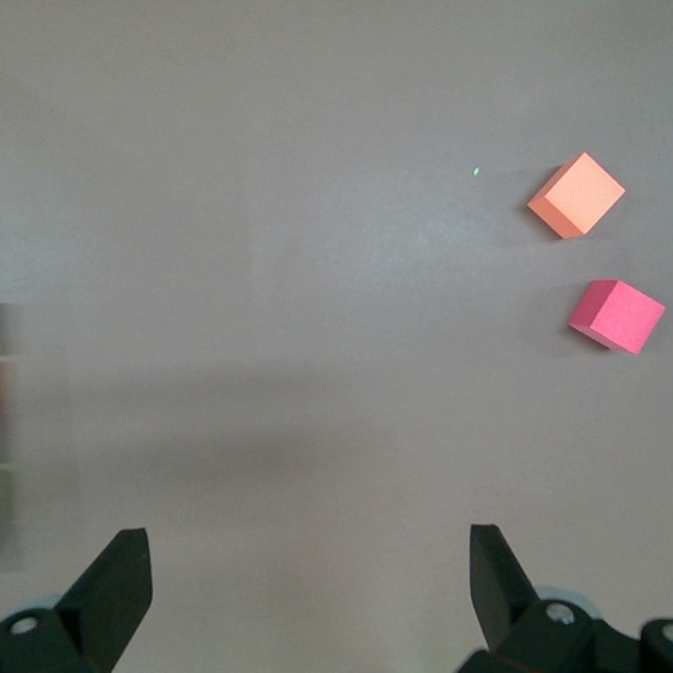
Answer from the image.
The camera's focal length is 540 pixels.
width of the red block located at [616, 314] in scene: 8 centimeters
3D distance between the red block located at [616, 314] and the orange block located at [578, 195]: 13 centimeters
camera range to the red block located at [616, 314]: 58 centimeters
